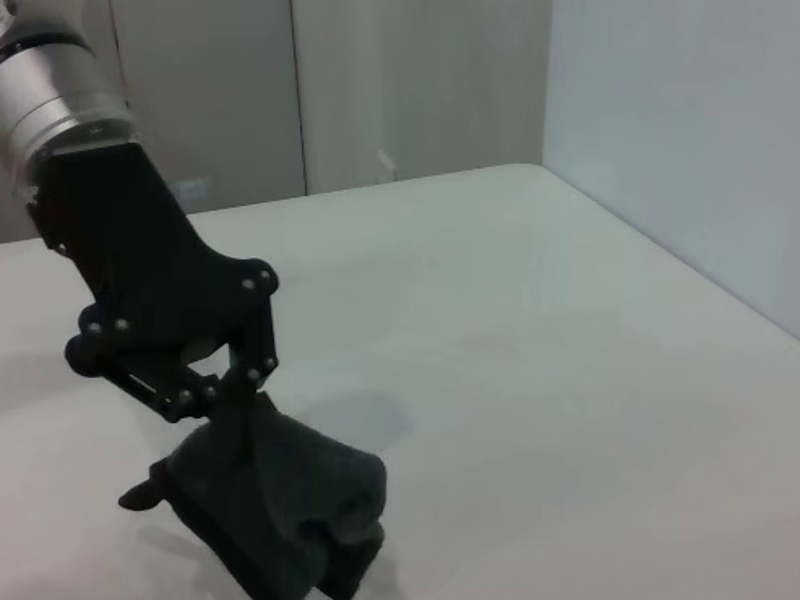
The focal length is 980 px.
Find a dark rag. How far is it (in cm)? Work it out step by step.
Location: (286, 501)
Endpoints: (226, 563), (323, 435)
Size in the image = √((323 - 226)² + (563 - 435)²) = 161 px
Real size ≈ 6.2 cm
Depth = focal length × real size / size in the image = 980 × 6.2 / 161 = 37.7 cm
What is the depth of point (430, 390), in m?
0.586
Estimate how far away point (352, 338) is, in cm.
63.6
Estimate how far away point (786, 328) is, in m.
0.648
